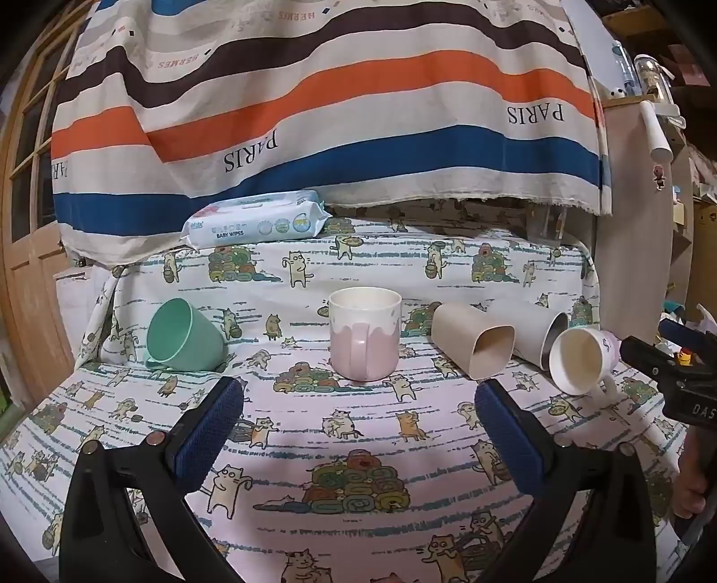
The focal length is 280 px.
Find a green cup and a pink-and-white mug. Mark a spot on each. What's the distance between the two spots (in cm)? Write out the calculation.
Green cup: pixel (192, 332), depth ~ 28.9 cm
Pink-and-white mug: pixel (364, 316), depth ~ 27.7 cm
Difference in the image plane ~ 20.7 cm
Depth difference = 28.9 - 27.7 = 1.2 cm
Distance = sqrt(difference in the image plane**2 + depth difference**2) = sqrt(20.7**2 + 1.2**2) = 20.7 cm
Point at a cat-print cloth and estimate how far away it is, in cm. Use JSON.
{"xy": [339, 480], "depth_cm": 17.5}
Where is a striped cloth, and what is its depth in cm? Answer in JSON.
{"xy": [190, 104], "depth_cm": 28.7}
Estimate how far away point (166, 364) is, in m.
0.274
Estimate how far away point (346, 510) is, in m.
0.149
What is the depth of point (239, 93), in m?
0.320
